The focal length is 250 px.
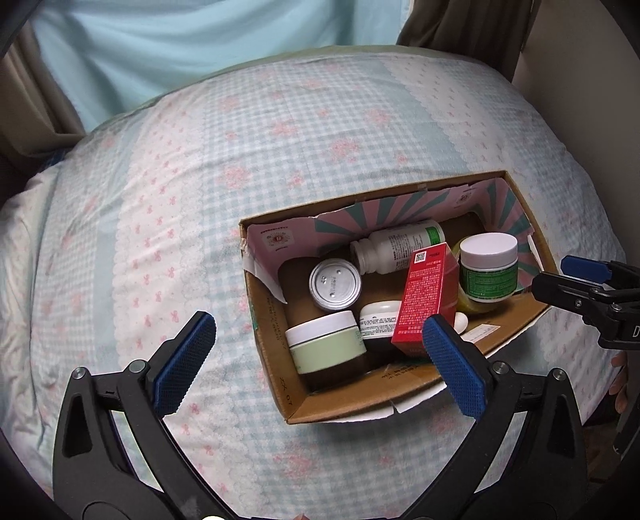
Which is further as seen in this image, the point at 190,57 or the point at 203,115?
the point at 190,57

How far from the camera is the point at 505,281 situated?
0.644 feet

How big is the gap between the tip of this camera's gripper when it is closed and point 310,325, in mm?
79

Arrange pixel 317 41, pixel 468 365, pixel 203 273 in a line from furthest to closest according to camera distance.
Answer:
pixel 317 41 > pixel 203 273 > pixel 468 365

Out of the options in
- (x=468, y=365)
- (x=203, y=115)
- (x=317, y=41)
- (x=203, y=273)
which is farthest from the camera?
(x=317, y=41)

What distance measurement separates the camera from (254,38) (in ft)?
1.925

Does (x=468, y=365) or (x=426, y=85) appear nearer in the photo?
(x=468, y=365)

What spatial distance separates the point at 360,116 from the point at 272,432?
1.607 ft

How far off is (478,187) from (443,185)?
65mm

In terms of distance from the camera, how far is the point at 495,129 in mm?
394

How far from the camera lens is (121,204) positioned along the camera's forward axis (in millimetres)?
339

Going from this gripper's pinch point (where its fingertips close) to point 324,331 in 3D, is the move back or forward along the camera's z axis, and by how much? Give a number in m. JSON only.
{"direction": "forward", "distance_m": 0.068}

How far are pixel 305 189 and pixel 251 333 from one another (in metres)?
0.200

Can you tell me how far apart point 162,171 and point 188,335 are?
39.2 centimetres

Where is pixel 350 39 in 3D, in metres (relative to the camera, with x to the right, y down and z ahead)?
(0.109, -0.763, 0.673)

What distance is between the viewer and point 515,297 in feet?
0.782

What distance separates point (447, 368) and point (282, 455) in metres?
0.243

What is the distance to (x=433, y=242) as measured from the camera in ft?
0.837

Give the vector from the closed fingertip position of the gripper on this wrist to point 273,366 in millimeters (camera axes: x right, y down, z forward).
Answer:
(-36, 56, 36)

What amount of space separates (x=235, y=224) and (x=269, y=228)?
0.117 meters

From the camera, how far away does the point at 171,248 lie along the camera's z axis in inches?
11.97

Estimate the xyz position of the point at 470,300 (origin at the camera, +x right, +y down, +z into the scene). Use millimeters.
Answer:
(162, 59, 227)

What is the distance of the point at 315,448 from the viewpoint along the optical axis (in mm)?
206

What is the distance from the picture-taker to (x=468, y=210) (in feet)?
0.994

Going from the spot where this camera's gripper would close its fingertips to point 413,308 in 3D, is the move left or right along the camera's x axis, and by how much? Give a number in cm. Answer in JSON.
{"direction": "right", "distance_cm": 8.0}

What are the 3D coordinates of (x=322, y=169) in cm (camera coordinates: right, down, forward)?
(0.2, -11.0, 34.6)

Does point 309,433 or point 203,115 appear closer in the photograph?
point 309,433
